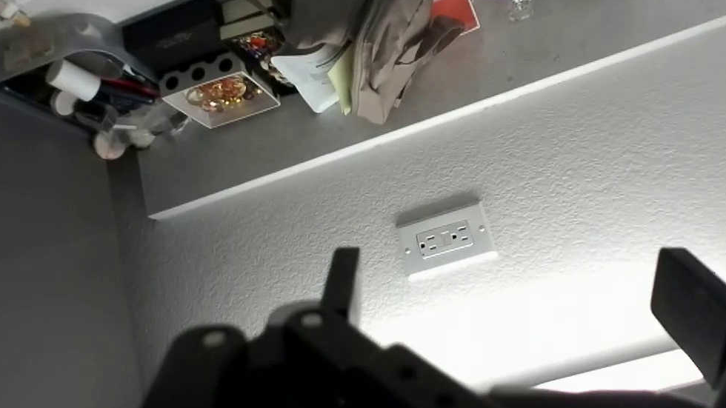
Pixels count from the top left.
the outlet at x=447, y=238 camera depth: 65.1 centimetres
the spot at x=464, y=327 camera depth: 62.7 centimetres
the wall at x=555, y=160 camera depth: 63.8 centimetres
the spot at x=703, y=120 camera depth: 61.1 centimetres
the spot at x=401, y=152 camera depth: 68.2 centimetres
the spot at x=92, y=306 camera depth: 66.2 centimetres
